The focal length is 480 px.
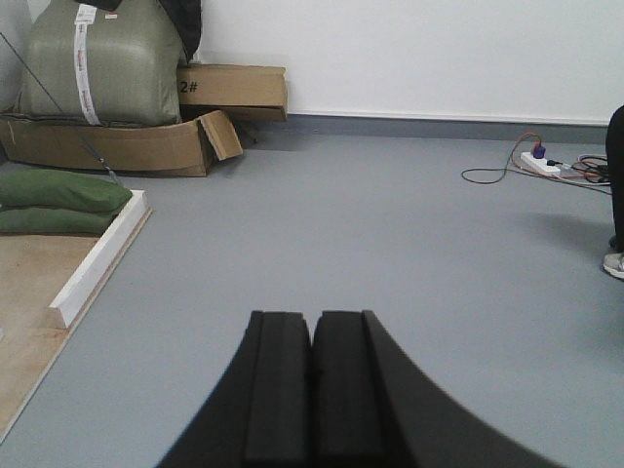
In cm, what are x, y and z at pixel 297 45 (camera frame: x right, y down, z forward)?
(-6.9, -85.1, 239.2)

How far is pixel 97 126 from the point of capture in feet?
6.630

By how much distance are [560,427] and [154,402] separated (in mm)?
948

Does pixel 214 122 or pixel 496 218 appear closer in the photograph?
pixel 496 218

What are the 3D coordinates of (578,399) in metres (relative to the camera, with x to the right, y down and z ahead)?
(0.650, 0.445, 1.183)

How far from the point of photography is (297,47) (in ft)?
7.868

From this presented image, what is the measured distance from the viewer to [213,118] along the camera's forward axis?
2152mm

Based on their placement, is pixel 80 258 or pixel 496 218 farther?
pixel 496 218

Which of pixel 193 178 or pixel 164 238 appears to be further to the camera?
pixel 193 178

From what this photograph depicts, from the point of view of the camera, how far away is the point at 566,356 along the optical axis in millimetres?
1302

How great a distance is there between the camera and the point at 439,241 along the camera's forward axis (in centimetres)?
176.7

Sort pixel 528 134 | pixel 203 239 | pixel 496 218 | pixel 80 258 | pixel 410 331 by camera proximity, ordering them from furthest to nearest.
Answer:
1. pixel 528 134
2. pixel 496 218
3. pixel 203 239
4. pixel 80 258
5. pixel 410 331

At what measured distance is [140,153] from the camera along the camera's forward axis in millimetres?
2070

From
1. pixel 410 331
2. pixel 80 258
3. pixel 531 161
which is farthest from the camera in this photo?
pixel 531 161

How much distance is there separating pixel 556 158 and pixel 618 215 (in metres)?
0.883

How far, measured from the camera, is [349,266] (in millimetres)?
1626

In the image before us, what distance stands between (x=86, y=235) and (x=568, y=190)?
6.441 ft

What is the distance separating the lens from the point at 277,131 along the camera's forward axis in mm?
2641

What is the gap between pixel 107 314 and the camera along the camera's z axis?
141.1 cm

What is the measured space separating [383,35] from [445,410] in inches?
96.14

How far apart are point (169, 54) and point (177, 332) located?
4.162 ft

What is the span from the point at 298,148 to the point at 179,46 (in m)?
0.732

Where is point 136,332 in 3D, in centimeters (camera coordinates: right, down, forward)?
(-48.7, 32.3, 134.9)
